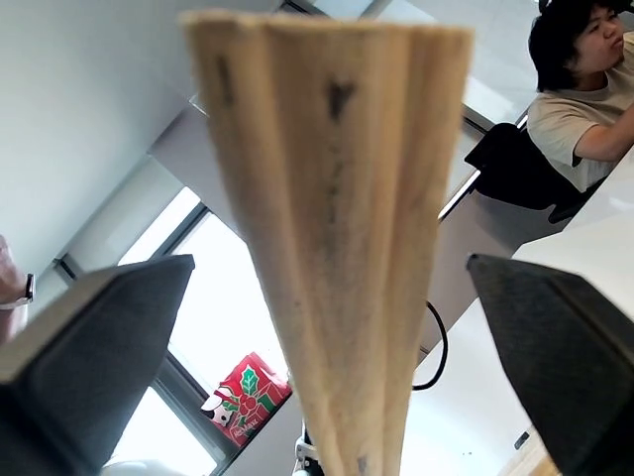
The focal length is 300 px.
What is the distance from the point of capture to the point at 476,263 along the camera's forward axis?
3.27 inches

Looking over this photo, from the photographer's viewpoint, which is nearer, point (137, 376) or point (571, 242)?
point (137, 376)

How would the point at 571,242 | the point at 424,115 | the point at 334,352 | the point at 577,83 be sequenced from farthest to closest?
the point at 577,83, the point at 571,242, the point at 334,352, the point at 424,115

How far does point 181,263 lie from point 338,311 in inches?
1.71

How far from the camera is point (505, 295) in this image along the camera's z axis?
0.235 feet

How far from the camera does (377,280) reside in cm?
6.8

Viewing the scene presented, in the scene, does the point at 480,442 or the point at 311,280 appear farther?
the point at 480,442

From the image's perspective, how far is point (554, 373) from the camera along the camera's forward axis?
2.32 inches

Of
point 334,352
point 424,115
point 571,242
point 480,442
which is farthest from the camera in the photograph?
point 571,242

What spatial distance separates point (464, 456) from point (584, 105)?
1.081 meters

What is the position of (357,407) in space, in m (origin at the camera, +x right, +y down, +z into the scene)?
(0.010, 0.042, 0.081)

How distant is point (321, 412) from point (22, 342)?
6.6cm

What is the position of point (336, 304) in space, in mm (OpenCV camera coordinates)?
(3, 12, 68)

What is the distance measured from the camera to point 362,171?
54mm

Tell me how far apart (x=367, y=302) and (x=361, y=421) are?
0.126 feet

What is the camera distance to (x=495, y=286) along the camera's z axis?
7.5cm

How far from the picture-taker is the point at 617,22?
78.9cm

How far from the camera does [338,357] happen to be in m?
0.074

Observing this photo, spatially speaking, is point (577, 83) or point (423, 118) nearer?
point (423, 118)

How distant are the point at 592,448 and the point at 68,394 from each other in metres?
0.093

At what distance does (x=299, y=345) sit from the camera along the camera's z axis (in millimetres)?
73

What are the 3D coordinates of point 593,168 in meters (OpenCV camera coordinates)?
(0.864, -0.269, 0.945)

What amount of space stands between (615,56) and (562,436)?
126.4 centimetres
